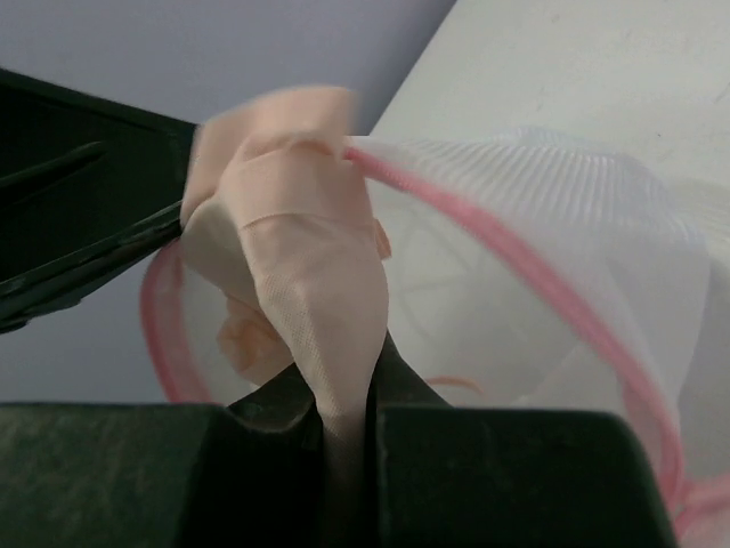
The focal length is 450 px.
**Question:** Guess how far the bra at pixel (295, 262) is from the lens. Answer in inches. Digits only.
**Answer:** 3.2

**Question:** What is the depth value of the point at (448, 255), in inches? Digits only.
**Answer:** 12.9

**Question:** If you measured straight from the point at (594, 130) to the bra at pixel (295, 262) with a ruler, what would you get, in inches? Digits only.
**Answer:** 9.8

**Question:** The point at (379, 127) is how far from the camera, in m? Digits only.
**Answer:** 0.471

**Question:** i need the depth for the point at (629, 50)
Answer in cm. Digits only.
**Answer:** 27.1

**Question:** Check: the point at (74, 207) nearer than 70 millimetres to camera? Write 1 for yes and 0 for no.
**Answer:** 0

